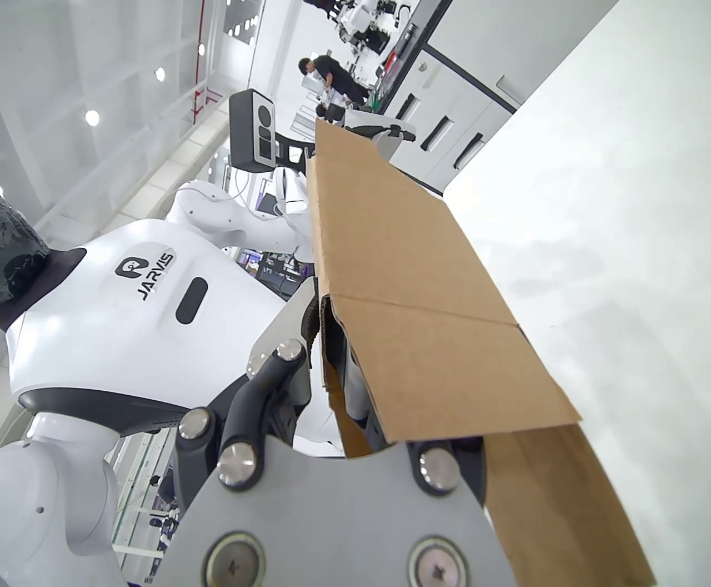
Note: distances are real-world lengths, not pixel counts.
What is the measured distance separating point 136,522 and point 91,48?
6204mm

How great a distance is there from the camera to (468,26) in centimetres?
62.5

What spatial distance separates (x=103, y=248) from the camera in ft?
1.102

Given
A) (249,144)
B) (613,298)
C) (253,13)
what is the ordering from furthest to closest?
(253,13) > (613,298) > (249,144)

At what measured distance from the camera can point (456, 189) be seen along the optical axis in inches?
26.44

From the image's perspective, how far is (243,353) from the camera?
1.173ft

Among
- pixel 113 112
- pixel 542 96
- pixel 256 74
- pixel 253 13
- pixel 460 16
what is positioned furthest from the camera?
pixel 256 74

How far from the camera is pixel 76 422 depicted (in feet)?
0.900

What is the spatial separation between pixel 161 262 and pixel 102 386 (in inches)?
5.83

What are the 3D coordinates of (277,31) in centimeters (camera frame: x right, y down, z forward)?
(-121.4, -497.3, 483.1)

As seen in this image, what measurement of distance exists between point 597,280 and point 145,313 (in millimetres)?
557

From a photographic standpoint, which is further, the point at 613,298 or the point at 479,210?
the point at 479,210

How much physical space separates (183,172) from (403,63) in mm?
5193

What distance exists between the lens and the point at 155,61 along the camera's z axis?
12.300 feet

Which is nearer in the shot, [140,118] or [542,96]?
[542,96]

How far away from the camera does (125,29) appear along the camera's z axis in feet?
10.037

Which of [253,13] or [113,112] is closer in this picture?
[113,112]

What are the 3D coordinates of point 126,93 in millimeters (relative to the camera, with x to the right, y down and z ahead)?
(-3032, -2794, 3543)

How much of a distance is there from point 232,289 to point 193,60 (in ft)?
20.563

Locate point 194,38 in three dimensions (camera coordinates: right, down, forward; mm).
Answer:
(-2498, -4312, 4239)

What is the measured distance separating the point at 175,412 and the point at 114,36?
4.977 metres

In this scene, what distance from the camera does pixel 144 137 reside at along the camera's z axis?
419.8 centimetres

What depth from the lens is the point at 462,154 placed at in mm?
901
